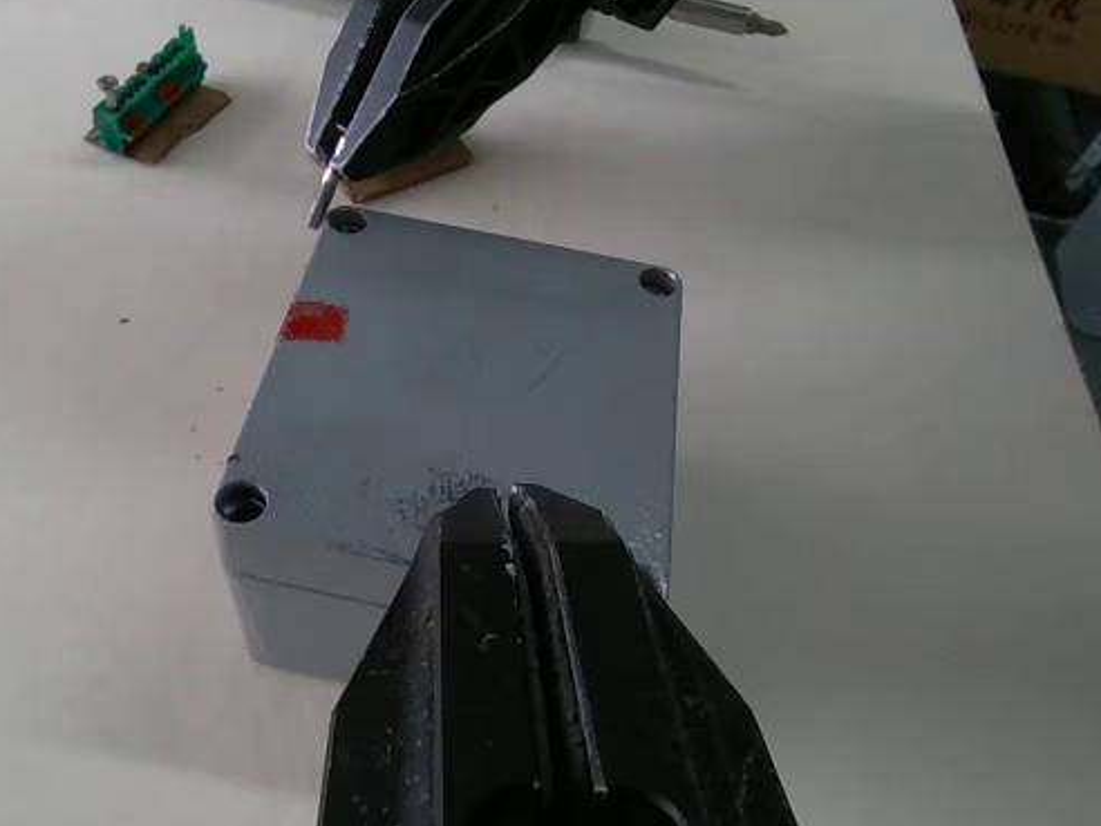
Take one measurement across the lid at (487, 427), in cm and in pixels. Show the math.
Actual span ≈ 7.2 cm
Edge pixels: (260, 385), (673, 463)
Span in the image = √((673 − 260)² + (463 − 385)²) = 420 px
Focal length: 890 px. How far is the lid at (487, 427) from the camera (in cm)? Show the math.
Depth = focal length × actual span / span in the image = 890 × 7.2 / 420 = 15.3 cm
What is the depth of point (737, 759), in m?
0.06
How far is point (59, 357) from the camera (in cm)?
22.3
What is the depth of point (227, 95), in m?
0.29
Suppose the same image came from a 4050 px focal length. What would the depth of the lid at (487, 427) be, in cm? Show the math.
Depth = focal length × actual span / span in the image = 4050 × 7.2 / 420 = 69.4 cm
